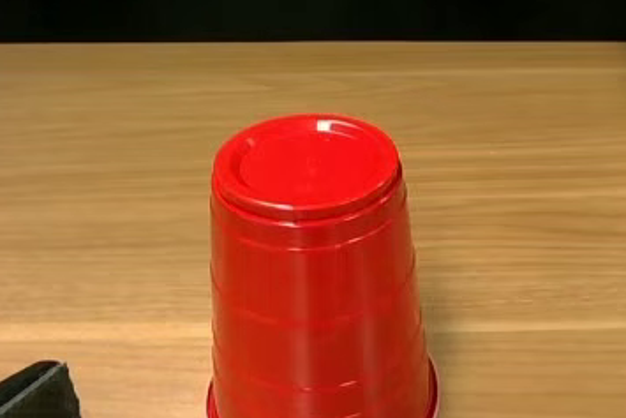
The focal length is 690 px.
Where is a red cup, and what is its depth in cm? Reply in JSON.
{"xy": [323, 397], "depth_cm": 22.9}
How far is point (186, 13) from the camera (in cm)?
64.4
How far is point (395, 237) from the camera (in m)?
0.223
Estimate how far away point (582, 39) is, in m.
0.652
